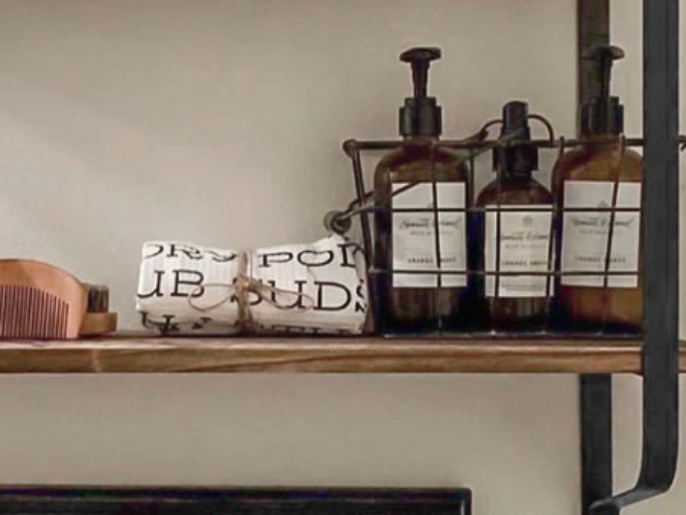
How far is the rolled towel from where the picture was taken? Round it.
1.3 m
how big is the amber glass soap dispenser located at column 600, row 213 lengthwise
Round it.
0.2 m
